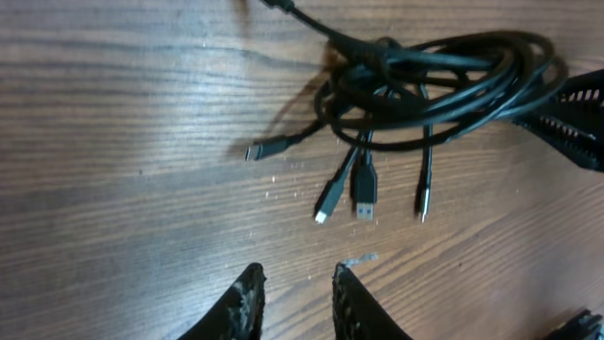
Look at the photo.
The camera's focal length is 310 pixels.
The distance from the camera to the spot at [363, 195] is 22.5 cm.
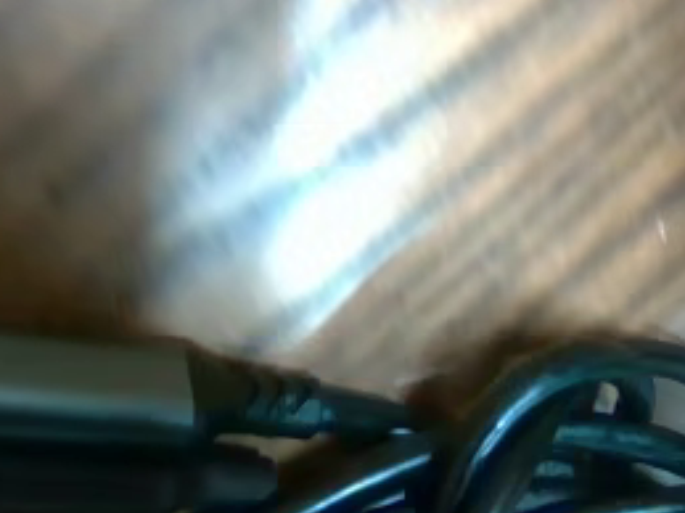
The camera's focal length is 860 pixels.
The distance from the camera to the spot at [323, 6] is 9.0 cm.
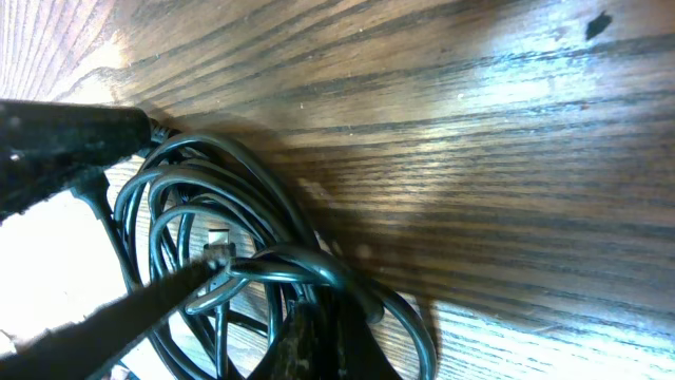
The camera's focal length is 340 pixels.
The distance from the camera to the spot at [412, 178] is 7.8 cm.
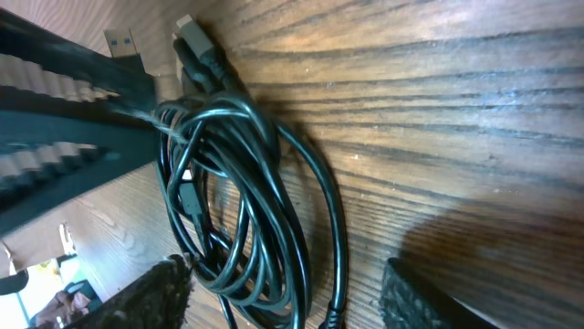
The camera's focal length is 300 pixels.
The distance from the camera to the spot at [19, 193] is 9.2 cm.
